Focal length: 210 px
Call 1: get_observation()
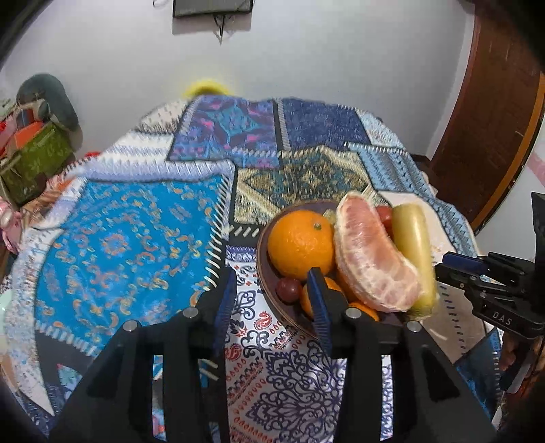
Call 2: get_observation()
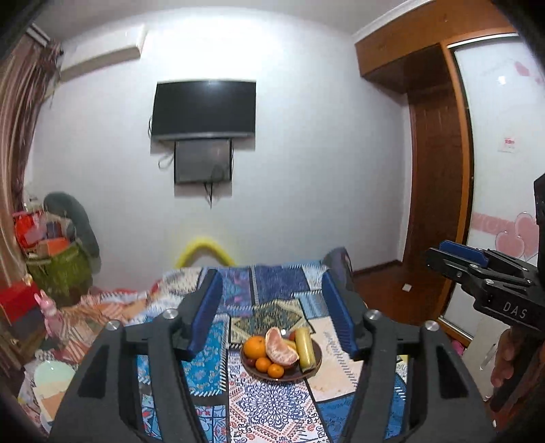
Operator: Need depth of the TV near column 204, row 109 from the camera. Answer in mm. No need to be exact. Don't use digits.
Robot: one thousand two hundred fifteen millimetres
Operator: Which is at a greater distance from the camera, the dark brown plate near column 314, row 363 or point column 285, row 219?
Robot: point column 285, row 219
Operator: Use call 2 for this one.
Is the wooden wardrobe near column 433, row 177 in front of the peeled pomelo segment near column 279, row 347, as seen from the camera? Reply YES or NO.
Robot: NO
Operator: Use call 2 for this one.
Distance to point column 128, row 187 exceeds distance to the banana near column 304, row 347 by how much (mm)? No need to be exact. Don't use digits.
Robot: eight hundred twenty millimetres
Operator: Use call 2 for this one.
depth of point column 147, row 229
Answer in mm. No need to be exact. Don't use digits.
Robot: one thousand three hundred fourteen millimetres
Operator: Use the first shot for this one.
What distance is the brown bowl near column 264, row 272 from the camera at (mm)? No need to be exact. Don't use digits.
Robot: one hundred eighty millimetres
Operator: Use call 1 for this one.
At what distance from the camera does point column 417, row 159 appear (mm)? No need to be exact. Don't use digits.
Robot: one thousand seven hundred twenty-eight millimetres
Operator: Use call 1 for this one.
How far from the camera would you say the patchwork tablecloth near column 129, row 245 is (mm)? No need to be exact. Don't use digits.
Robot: one hundred eighty-seven millimetres
